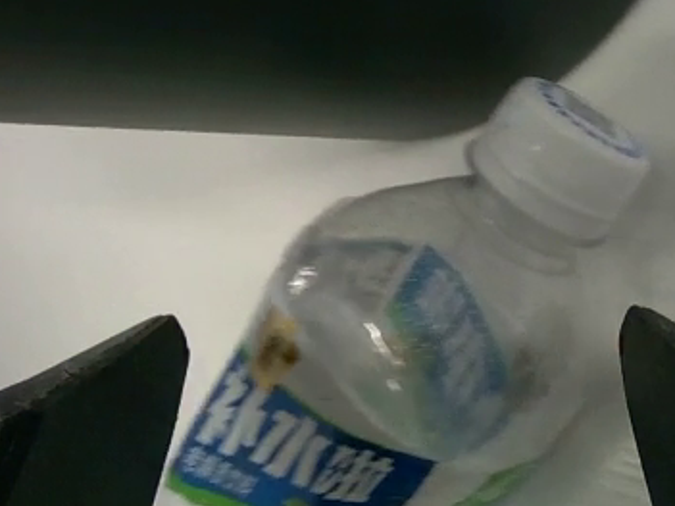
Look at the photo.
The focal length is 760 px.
In this photo, of the point at <399, 258> and the point at <595, 437>, the one closer to the camera is the point at <399, 258>.
Of the point at <110, 383> and the point at <212, 433>, the one nearer the lens is the point at <110, 383>.
The estimated depth of the point at <441, 135> from the camera is 19.4 centimetres.
